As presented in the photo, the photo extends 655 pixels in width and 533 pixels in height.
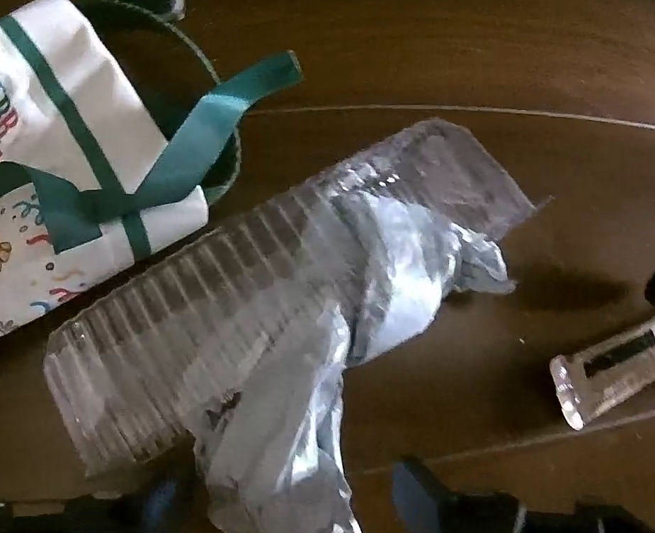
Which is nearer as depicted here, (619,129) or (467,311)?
(467,311)

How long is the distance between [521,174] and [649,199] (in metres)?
0.08

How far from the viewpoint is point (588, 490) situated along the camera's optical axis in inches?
7.60

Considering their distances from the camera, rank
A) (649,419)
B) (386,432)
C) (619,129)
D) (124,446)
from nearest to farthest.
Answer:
(124,446) < (386,432) < (649,419) < (619,129)

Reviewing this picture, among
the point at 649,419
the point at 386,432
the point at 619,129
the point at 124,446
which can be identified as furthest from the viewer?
the point at 619,129

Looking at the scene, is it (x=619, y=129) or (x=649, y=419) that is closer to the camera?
(x=649, y=419)

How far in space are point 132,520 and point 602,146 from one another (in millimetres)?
257

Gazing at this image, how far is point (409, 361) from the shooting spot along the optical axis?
0.19 metres

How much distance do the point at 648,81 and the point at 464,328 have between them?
20.5 cm

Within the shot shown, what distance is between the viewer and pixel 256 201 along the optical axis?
19.7 cm

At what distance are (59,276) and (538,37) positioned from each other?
25.1cm

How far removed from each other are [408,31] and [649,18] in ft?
0.63

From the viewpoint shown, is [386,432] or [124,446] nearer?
[124,446]

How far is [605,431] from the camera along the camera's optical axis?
0.20 m

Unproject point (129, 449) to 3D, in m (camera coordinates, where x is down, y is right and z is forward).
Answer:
(0.055, -0.061, 0.147)

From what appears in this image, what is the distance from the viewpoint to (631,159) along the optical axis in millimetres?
240

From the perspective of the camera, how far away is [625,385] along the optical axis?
0.18 metres

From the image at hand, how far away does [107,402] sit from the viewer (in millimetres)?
151

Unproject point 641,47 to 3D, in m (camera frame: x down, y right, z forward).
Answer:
(-0.143, 0.194, 0.267)

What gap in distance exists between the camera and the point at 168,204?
6.28 inches

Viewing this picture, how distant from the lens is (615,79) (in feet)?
0.83

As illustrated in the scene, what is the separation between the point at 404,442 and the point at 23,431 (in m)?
0.14

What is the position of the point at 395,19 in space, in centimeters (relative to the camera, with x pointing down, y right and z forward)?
(-11.8, 3.3, 23.2)
